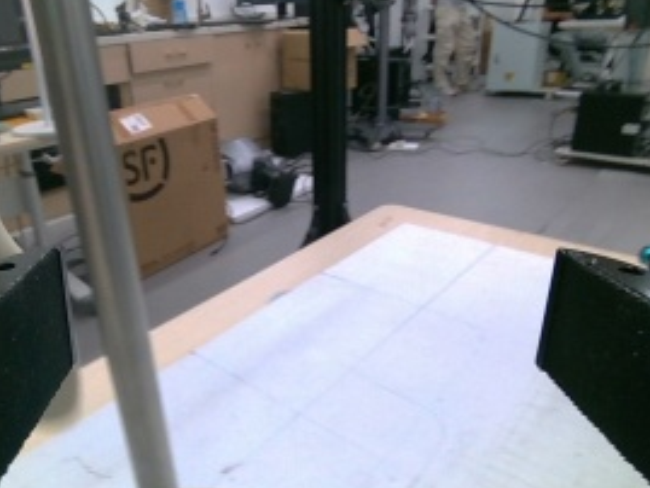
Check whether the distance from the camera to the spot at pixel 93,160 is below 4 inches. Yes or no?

no

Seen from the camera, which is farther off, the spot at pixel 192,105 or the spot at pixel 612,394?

spot at pixel 192,105

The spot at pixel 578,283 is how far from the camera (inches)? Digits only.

3.7

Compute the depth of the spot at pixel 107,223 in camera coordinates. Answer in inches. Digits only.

6.7

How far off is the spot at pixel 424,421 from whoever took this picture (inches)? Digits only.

16.2

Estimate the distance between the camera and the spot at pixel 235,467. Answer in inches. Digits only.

14.3

